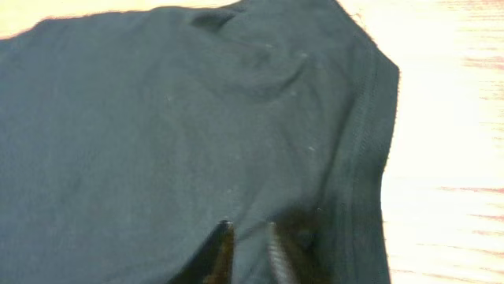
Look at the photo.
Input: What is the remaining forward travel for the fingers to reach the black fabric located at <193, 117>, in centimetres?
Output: Approx. 14.6 cm.
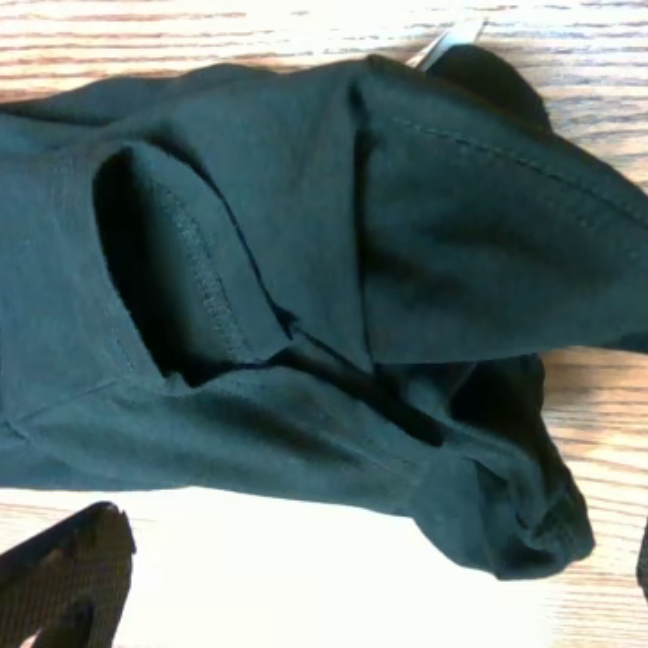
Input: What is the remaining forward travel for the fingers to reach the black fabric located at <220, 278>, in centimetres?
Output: Approx. 10.0 cm.
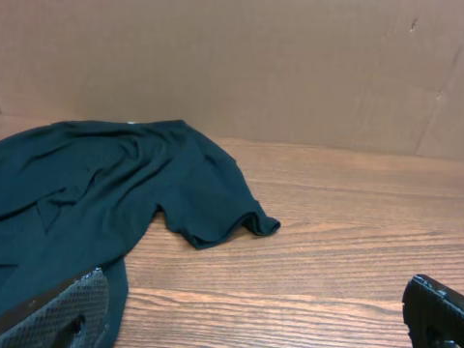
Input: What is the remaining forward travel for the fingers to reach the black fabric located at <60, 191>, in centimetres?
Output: Approx. 25.3 cm.
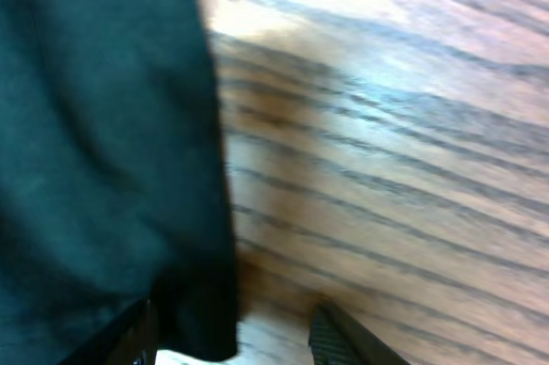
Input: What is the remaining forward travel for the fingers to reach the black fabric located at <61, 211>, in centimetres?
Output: Approx. 1.1 cm.
